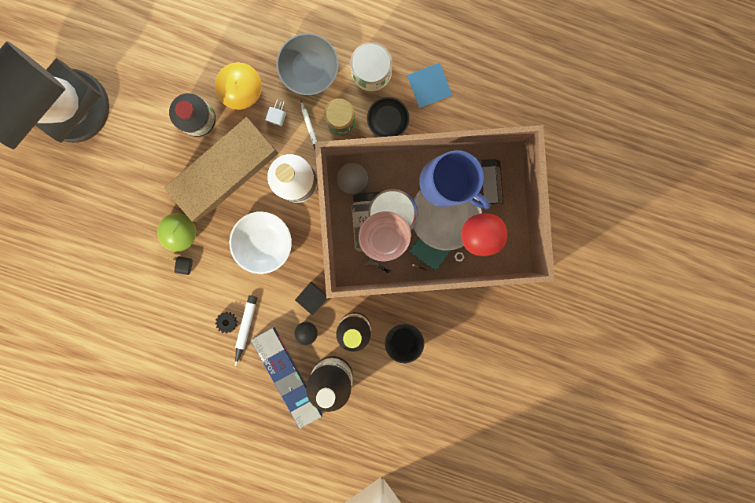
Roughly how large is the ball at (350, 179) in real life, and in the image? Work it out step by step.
Physical size ≈ 5.5 cm
Edge pixels: (341, 189), (363, 167)
Size in the image = √((363 - 341)² + (189 - 167)²) = 31 px
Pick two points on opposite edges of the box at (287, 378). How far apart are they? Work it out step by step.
Physical size ≈ 18.3 cm
Edge pixels: (262, 333), (311, 421)
Size in the image = √((311 - 262)² + (421 - 333)²) = 101 px
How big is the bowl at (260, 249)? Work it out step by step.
Physical size ≈ 11.2 cm
Edge pixels: (260, 211), (260, 273)
Size in the image = 273 - 211 = 62 px
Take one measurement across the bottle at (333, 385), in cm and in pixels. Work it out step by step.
Physical size ≈ 7.4 cm
Edge pixels: (311, 374), (350, 394)
Size in the image = √((350 - 311)² + (394 - 374)²) = 44 px
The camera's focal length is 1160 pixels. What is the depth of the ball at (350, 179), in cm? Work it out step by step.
Depth = focal length × physical size / size in the image = 1160 × 5.5 / 31 = 205.8 cm
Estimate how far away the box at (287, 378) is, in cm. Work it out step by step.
Depth = focal length × physical size / size in the image = 1160 × 18.3 / 101 = 210.2 cm
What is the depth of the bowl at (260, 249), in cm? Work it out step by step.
Depth = focal length × physical size / size in the image = 1160 × 11.2 / 62 = 209.5 cm
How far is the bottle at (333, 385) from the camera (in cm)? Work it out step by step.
Depth = focal length × physical size / size in the image = 1160 × 7.4 / 44 = 195.1 cm
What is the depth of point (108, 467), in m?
2.155
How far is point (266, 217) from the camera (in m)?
2.131
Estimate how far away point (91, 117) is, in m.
2.114
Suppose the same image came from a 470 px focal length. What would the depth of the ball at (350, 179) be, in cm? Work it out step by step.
Depth = focal length × physical size / size in the image = 470 × 5.5 / 31 = 83.4 cm
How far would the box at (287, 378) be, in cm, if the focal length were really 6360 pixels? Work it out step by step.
Depth = focal length × physical size / size in the image = 6360 × 18.3 / 101 = 1152.4 cm
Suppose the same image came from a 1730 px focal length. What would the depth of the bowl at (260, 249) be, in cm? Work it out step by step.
Depth = focal length × physical size / size in the image = 1730 × 11.2 / 62 = 312.5 cm
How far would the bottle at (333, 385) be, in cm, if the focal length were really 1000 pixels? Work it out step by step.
Depth = focal length × physical size / size in the image = 1000 × 7.4 / 44 = 168.2 cm
